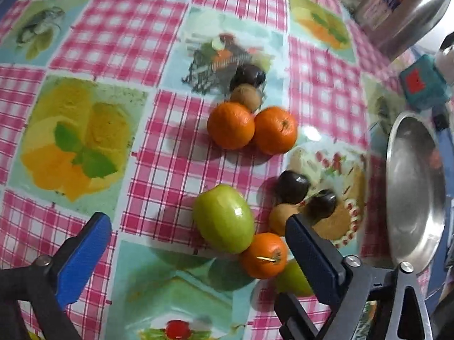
Is the orange fruit at (231, 122) narrow enough to go between the gripper's fingers at their full opening of 6 cm? (yes/no) Yes
Looking from the green fruit at (223, 217) in the image, is the orange fruit at (231, 122) up or down? up
